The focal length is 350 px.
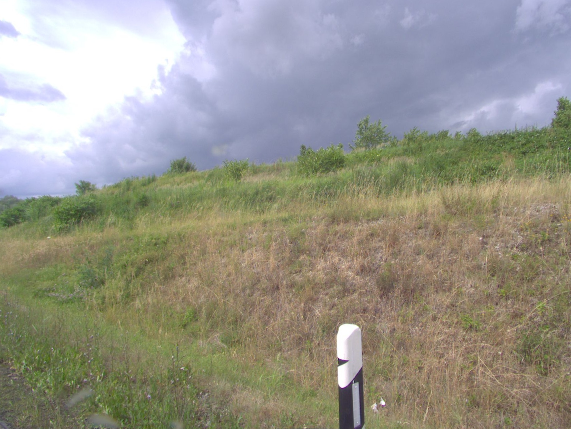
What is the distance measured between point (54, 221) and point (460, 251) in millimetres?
29202

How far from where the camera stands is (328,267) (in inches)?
264

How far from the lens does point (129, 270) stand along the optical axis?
9.35m

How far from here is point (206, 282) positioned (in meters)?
7.65

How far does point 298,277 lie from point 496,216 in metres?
3.78

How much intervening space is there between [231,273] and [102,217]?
19.5m

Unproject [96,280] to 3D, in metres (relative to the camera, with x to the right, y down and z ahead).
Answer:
(-4.63, 1.56, 8.84)

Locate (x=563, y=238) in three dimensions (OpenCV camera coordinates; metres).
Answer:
(4.19, 0.35, 5.06)

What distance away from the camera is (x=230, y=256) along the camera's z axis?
836 cm

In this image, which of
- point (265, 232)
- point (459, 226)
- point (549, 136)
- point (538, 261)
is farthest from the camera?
point (549, 136)

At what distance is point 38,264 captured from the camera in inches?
435

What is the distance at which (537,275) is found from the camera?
15.3ft

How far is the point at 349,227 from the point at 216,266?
316 cm

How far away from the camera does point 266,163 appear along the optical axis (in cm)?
2981

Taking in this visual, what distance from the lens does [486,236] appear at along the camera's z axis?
18.7 feet

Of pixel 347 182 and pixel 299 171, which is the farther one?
pixel 299 171

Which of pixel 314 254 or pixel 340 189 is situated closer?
pixel 314 254

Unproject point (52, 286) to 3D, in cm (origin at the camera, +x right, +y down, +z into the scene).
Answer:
(-604, 180, 942)

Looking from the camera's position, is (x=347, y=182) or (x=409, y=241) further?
(x=347, y=182)

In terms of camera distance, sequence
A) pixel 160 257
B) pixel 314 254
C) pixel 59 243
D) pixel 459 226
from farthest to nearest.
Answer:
1. pixel 59 243
2. pixel 160 257
3. pixel 314 254
4. pixel 459 226

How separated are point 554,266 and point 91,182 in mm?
81457

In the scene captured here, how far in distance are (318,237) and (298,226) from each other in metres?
0.73

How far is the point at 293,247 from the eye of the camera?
24.8 ft
